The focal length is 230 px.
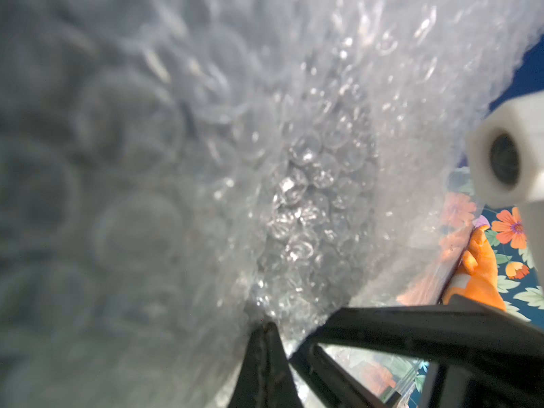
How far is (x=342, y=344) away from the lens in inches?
3.81

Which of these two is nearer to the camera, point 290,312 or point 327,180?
point 327,180

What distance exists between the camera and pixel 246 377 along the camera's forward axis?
0.222ft

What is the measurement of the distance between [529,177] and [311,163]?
0.062 m

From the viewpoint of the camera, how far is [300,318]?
105mm

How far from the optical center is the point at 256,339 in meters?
0.084

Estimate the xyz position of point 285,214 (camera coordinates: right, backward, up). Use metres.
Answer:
(0.005, -0.082, -0.003)

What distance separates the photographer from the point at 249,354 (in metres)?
0.077

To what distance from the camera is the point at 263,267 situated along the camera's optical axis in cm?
9.0

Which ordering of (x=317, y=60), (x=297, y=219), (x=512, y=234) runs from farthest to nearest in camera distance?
(x=512, y=234) → (x=297, y=219) → (x=317, y=60)

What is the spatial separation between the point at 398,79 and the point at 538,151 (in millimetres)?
43

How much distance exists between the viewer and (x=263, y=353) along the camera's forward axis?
78mm

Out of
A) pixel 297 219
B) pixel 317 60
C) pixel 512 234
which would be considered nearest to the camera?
pixel 317 60

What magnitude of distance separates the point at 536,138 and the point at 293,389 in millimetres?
95

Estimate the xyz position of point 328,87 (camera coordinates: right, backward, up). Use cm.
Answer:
(1.7, -6.7, 3.2)

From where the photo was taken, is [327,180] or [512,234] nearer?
[327,180]

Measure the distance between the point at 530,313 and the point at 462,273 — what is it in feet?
0.736

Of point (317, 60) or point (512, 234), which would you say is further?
point (512, 234)

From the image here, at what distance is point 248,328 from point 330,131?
78 millimetres

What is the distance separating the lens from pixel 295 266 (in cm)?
9.6

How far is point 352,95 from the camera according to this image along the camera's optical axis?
0.237 feet

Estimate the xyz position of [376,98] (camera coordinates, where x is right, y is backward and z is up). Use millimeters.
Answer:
(36, -78, 34)

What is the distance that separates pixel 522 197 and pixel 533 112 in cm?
2.3
